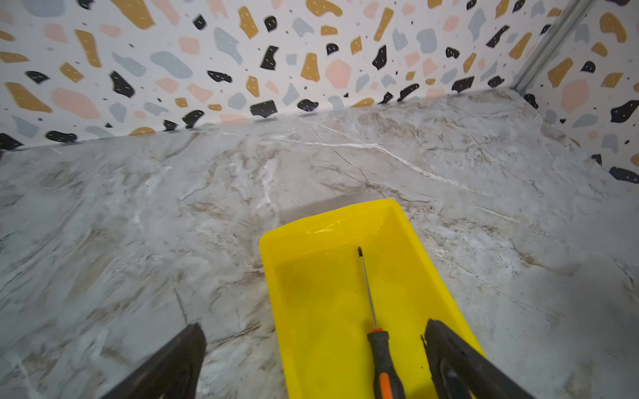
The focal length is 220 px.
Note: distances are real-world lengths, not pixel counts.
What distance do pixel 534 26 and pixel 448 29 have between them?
0.211 meters

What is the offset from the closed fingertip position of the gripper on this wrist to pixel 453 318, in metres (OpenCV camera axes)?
(0.134, 0.049, 0.122)

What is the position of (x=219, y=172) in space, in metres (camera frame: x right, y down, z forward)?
(-0.173, -0.060, 0.401)

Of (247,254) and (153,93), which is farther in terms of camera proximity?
(153,93)

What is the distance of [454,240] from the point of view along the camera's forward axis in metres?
0.341

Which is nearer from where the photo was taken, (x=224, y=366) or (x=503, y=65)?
(x=224, y=366)

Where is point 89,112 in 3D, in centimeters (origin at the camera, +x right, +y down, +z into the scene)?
(-42.1, -16.6, 41.7)

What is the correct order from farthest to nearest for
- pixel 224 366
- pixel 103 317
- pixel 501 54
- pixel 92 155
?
pixel 501 54, pixel 92 155, pixel 103 317, pixel 224 366

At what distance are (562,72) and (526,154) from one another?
0.254 metres

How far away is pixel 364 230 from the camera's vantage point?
315 mm

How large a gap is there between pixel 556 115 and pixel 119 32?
0.896m

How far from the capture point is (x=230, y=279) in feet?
1.003

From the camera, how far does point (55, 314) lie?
0.918ft

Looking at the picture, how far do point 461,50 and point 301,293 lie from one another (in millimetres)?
583

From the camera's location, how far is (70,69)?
36.3 centimetres

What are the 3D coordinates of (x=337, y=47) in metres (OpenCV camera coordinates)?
(0.041, -0.292, 0.435)

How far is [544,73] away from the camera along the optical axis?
1.788 feet

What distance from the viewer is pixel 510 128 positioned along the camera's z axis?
480 millimetres

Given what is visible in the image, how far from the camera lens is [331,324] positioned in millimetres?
278

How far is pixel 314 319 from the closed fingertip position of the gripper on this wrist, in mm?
203

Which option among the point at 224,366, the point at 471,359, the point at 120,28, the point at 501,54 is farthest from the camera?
the point at 501,54

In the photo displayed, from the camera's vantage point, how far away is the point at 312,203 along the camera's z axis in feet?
1.217

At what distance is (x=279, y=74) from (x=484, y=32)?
0.441m

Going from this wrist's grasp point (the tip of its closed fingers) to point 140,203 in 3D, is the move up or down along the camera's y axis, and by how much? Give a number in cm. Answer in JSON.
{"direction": "up", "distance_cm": 5.7}

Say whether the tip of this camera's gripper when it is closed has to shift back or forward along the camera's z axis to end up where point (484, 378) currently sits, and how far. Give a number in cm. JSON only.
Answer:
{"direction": "back", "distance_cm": 3.1}

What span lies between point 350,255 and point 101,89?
1.651ft

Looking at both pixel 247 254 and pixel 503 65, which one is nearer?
pixel 247 254
